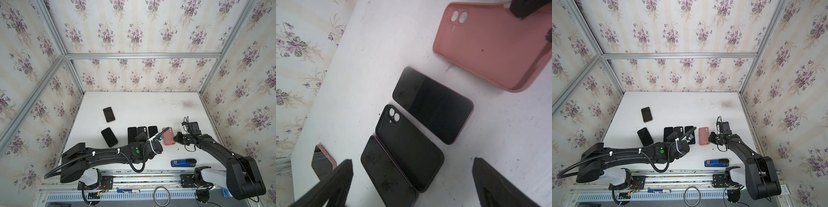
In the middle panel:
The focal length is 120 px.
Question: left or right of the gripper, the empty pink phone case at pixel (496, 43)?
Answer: right

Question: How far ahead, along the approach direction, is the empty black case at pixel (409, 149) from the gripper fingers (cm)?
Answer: 9.6 centimeters

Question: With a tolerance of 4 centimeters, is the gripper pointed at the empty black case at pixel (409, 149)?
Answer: no

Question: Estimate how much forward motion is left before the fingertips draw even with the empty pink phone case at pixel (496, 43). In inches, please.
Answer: 4.1 inches

